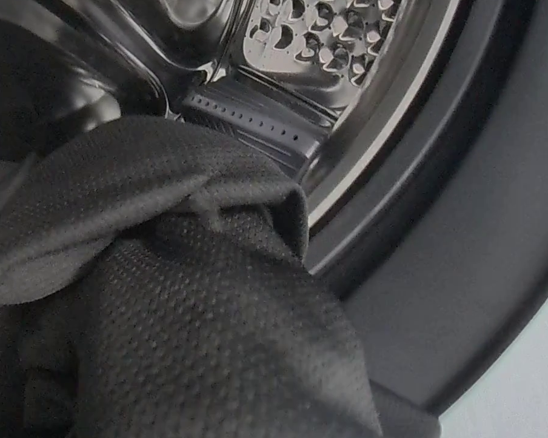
### What's the depth to the surface at x=109, y=55 in metres? Reply in plain English.
From where the picture was taken, the surface at x=109, y=55 is about 0.220 m away.

### Calculate the distance from the surface at x=113, y=43 to the surface at x=109, y=55. I need it in metres. Reply in plain English.
The vector from the surface at x=113, y=43 to the surface at x=109, y=55 has a length of 0.011 m.

### How far from the camera would you say the surface at x=17, y=42 is in metres? Reply in plain English.
The surface at x=17, y=42 is at a depth of 0.155 m.

### Tell me the distance from the viewpoint to the surface at x=348, y=74. I need it in metres. Reply in plain English.
The range from the camera to the surface at x=348, y=74 is 0.241 m.

### From the camera, how far is the surface at x=56, y=10 in metres? Reply in plain English.
The surface at x=56, y=10 sits 0.160 m from the camera.

### How much distance separates the camera from the surface at x=217, y=78 in metres? Reply in plain English.
The distance between the lens and the surface at x=217, y=78 is 0.310 m.

### Tell me the distance between the camera and the surface at x=243, y=121. I need it in metres. Reply in plain English.
The distance from the camera to the surface at x=243, y=121 is 0.235 m.

